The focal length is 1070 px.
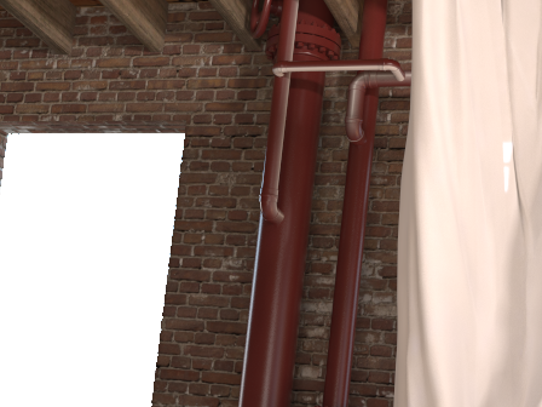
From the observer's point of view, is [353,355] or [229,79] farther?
[229,79]

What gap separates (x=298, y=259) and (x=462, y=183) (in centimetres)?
361

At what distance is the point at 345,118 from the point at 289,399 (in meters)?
1.38

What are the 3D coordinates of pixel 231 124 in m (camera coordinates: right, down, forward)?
(-0.21, -0.42, 5.82)

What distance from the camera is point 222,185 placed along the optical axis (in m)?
5.75

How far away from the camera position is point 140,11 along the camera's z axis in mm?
5833

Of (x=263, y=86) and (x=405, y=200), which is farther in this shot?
(x=263, y=86)

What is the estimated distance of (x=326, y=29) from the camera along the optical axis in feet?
17.8

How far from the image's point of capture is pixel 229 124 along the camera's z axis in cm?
582

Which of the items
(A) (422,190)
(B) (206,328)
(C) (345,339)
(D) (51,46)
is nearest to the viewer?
(A) (422,190)

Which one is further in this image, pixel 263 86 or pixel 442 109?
pixel 263 86

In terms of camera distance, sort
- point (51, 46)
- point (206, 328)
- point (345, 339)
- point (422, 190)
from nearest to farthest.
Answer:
point (422, 190)
point (345, 339)
point (206, 328)
point (51, 46)

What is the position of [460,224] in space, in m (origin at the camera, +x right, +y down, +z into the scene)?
(0.29, 0.03, 1.62)

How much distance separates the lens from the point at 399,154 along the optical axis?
544cm

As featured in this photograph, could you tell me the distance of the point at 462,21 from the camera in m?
1.70

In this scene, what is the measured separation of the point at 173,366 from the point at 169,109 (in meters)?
1.42

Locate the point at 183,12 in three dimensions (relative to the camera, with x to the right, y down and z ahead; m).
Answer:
(-0.49, -1.05, 6.09)

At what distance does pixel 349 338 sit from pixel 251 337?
0.48 meters

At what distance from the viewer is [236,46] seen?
593 cm

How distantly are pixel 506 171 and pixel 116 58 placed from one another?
15.5ft

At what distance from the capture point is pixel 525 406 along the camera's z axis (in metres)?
1.54

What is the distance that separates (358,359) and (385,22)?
1687 mm

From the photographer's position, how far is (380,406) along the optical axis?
5148mm
